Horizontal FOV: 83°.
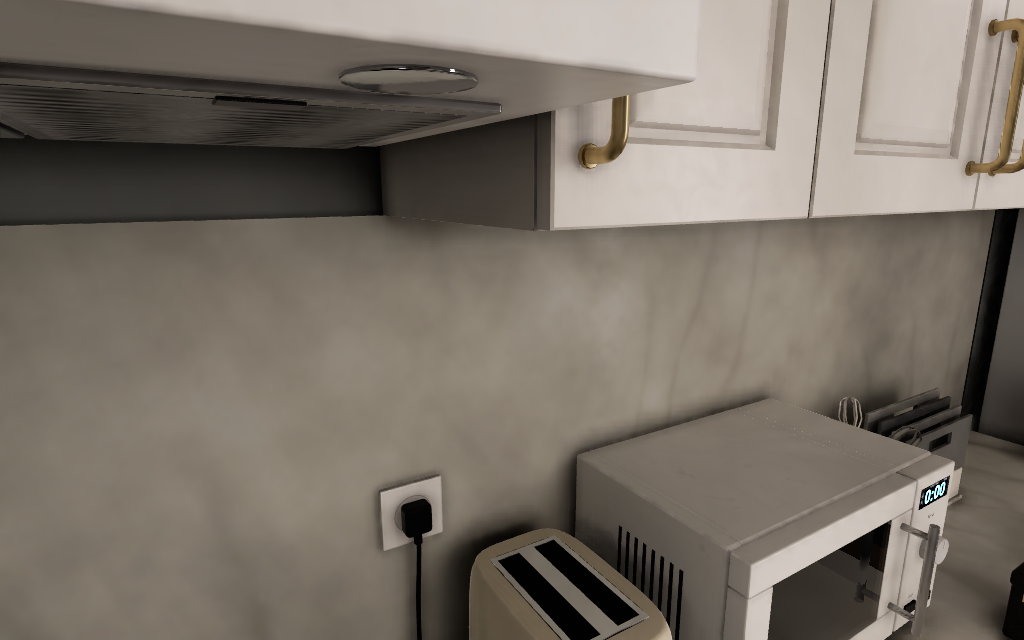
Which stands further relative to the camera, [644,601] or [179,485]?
[644,601]

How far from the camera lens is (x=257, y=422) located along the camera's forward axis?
633mm

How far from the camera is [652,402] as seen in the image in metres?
0.95

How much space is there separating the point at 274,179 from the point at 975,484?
1571 millimetres

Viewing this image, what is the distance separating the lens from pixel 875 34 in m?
0.54

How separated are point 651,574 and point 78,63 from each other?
0.78 metres

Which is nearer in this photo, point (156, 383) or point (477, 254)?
point (156, 383)

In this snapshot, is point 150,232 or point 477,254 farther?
point 477,254

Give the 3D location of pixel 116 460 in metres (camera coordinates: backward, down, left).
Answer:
(-0.570, 0.139, 0.391)

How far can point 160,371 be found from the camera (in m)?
0.58

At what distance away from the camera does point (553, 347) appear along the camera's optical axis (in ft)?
2.71

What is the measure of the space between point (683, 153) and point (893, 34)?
0.29 m

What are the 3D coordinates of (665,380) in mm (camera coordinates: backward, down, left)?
(-962, 101, -256)

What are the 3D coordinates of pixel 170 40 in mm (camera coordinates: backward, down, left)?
(-187, -91, 111)

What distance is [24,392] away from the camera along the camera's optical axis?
523mm

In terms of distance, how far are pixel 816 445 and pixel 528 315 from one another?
0.51m

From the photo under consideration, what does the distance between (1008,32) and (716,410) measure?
2.156ft

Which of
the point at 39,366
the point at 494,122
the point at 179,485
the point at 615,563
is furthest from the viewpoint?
the point at 615,563

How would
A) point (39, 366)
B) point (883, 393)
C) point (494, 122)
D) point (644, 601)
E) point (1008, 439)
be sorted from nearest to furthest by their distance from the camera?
point (494, 122) < point (39, 366) < point (644, 601) < point (883, 393) < point (1008, 439)

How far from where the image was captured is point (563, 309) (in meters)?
0.82

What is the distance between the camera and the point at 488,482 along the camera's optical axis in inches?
31.95

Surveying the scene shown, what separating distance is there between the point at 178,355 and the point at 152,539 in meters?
0.20

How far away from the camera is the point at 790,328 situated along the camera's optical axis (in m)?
1.12
